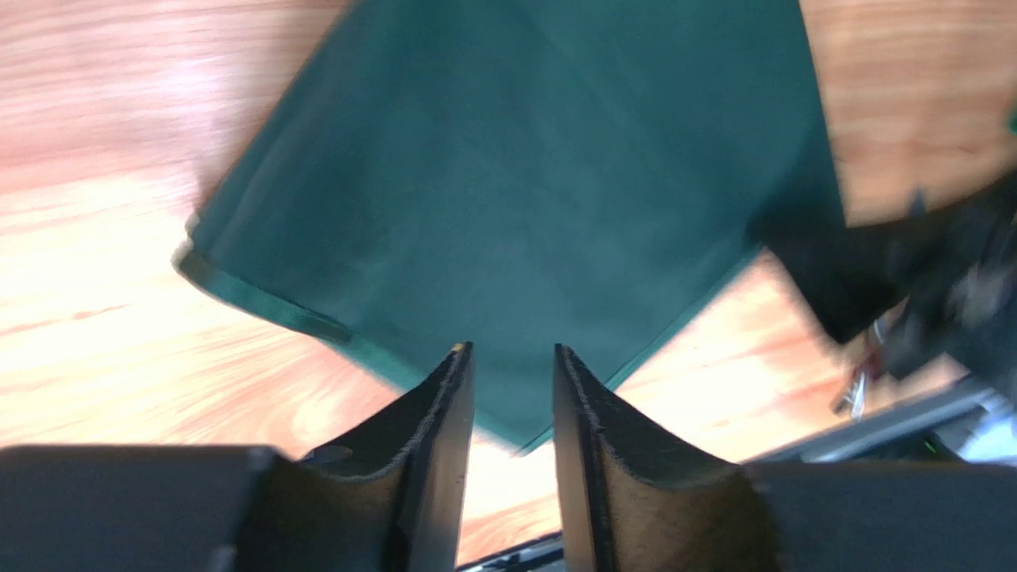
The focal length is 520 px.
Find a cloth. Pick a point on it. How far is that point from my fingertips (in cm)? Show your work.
Where the fingertips would meet: at (513, 357), depth ≈ 14.9 cm
Cloth: at (517, 164), depth ≈ 22.1 cm
Ahead = object depth - fingertip depth = 22.1 - 14.9 = 7.2 cm
Right of the fingertips ≈ 0.2 cm
Down from the fingertips ≈ -7.3 cm
Total distance = sqrt(ahead^2 + right^2 + down^2) = sqrt(7.2^2 + 0.2^2 + (-7.3)^2) = 10.3 cm
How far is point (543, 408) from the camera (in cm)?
30.7
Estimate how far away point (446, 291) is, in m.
0.242
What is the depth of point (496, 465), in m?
0.319
